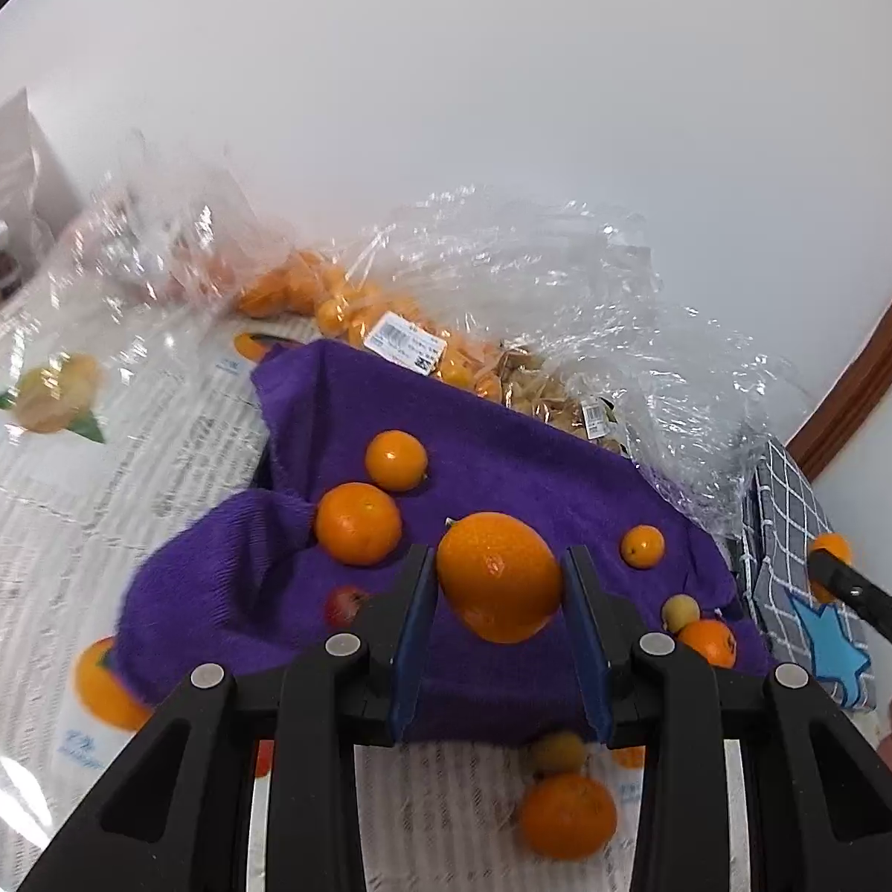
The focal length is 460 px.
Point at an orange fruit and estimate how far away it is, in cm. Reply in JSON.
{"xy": [498, 574], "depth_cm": 10.8}
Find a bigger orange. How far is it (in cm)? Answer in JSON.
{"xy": [569, 812], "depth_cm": 13.5}
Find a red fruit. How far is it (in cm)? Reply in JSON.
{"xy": [338, 611], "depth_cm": 16.7}
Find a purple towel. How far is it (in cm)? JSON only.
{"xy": [238, 588], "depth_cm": 14.0}
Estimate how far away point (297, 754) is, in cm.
5.1
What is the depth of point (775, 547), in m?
0.395
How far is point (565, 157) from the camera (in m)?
0.375
